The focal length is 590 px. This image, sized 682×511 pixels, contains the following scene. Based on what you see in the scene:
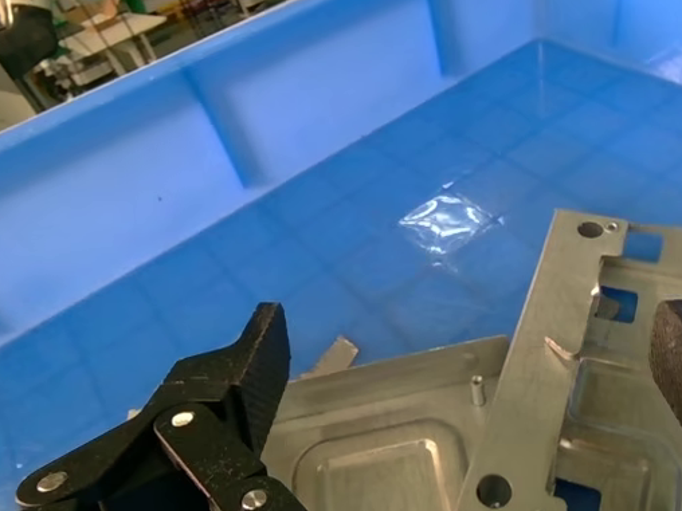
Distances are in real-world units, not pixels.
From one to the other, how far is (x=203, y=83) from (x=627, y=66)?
212 mm

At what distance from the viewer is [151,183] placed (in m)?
0.264

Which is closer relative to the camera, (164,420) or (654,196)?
(164,420)

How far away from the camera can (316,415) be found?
0.601 feet

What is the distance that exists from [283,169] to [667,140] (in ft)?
0.592

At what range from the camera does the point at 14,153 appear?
0.234 meters

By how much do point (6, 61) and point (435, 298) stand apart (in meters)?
2.974

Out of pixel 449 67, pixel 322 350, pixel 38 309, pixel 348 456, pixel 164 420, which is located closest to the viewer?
pixel 164 420

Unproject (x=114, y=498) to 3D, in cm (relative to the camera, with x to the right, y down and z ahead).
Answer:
(-3.7, 4.1, 10.2)

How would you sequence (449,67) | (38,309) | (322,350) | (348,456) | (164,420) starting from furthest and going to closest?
1. (449,67)
2. (38,309)
3. (322,350)
4. (348,456)
5. (164,420)

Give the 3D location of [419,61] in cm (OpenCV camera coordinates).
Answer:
(4.2, -10.1, 30.6)

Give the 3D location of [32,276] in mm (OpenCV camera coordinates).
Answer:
(-123, 9, 256)

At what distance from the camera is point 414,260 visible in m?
0.236

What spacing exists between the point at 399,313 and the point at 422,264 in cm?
2.6

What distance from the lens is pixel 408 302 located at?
221mm

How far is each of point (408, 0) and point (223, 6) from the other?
4471 millimetres

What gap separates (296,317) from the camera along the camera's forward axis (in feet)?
0.757

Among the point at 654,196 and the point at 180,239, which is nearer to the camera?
the point at 654,196

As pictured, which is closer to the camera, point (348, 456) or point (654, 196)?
point (348, 456)

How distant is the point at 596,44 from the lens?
1.001 ft

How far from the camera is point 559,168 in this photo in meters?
0.254

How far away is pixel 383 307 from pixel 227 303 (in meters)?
0.066

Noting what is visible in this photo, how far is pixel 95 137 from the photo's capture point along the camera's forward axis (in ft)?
0.808
